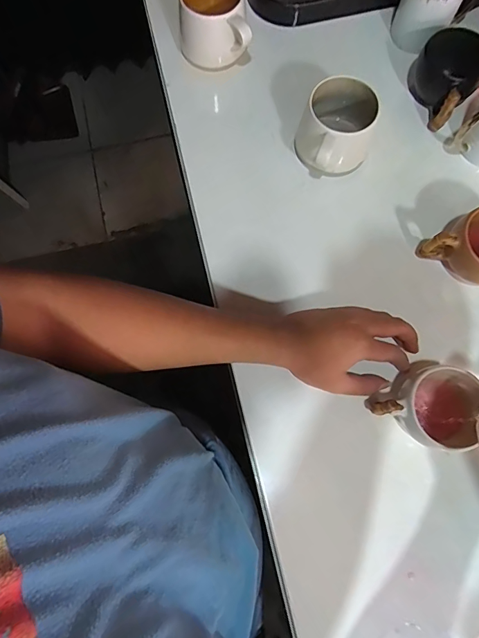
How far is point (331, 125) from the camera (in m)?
0.440
